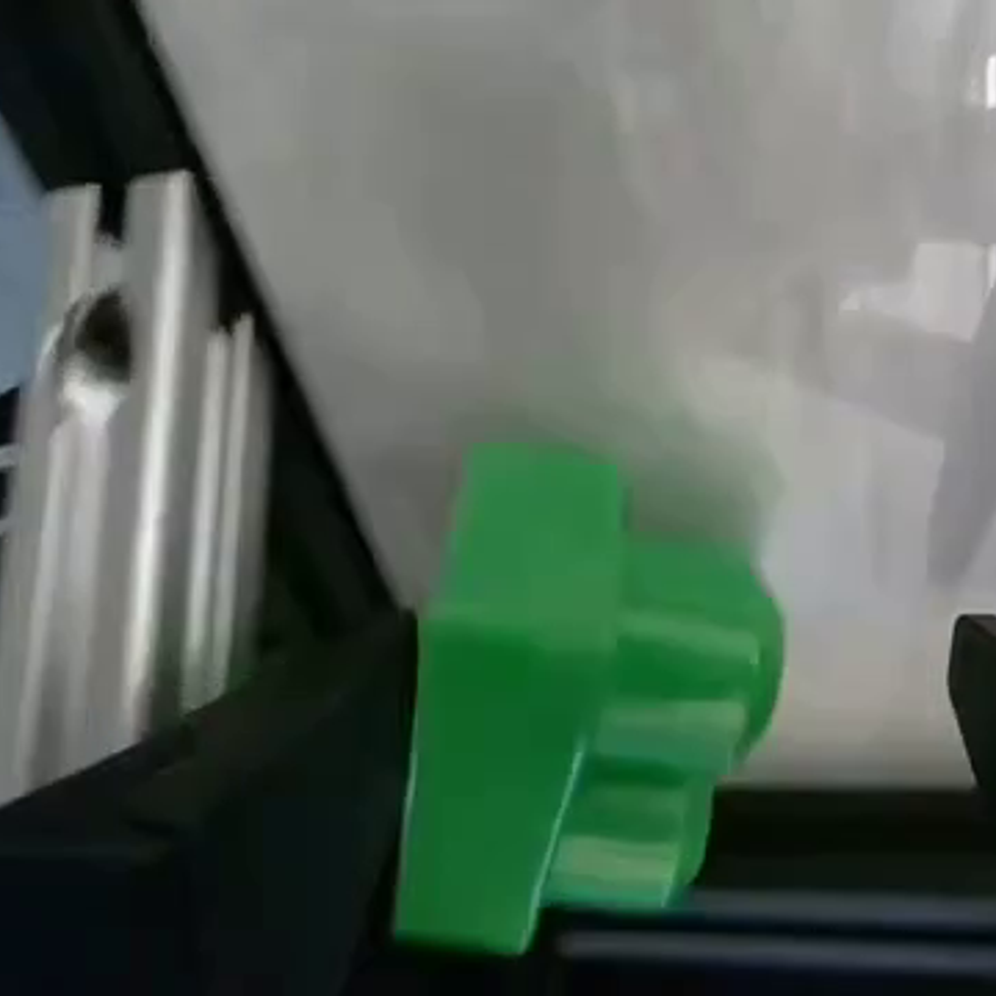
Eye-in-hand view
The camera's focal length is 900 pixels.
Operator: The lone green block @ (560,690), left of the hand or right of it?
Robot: left
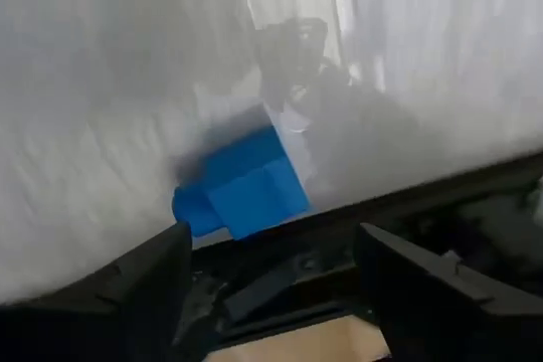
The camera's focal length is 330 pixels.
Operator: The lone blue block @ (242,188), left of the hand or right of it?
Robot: left
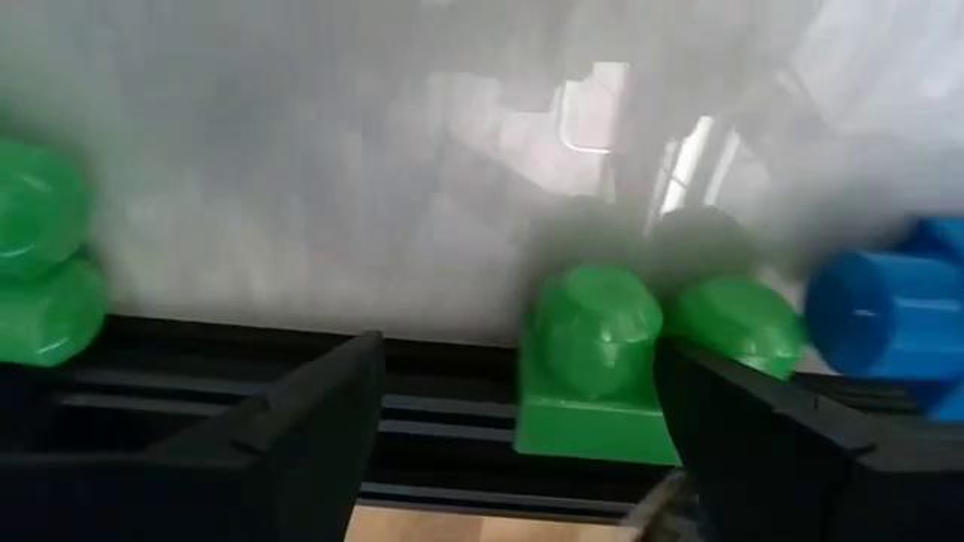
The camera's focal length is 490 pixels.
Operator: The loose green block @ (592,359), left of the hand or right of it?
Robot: right
